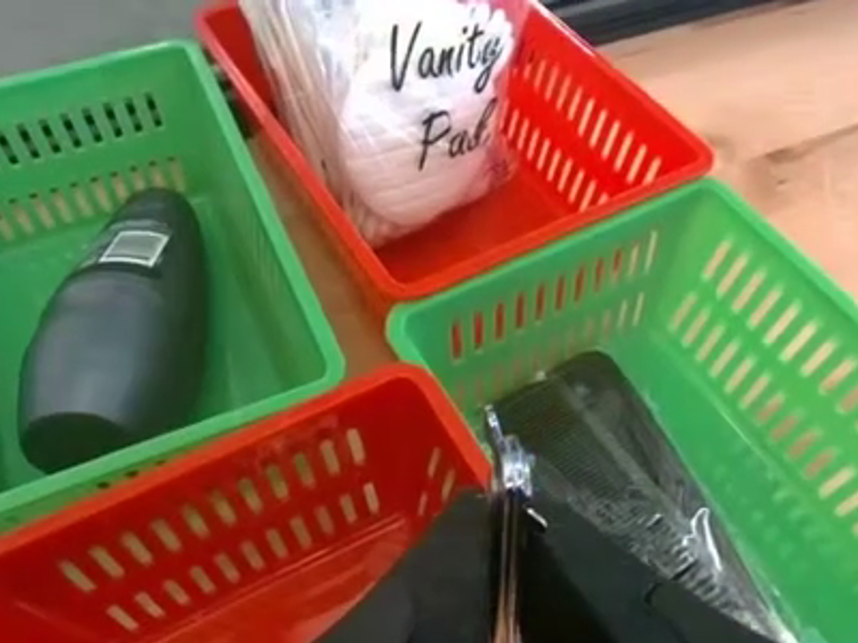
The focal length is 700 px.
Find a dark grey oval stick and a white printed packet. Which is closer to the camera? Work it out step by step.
Dark grey oval stick: pixel (114, 352), depth ≈ 18.4 cm
White printed packet: pixel (387, 67), depth ≈ 21.2 cm
Compare the depths: 18.4 < 21.2
Closer: dark grey oval stick
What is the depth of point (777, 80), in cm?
32.7
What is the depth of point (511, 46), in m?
0.23
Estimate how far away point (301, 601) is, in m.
0.19
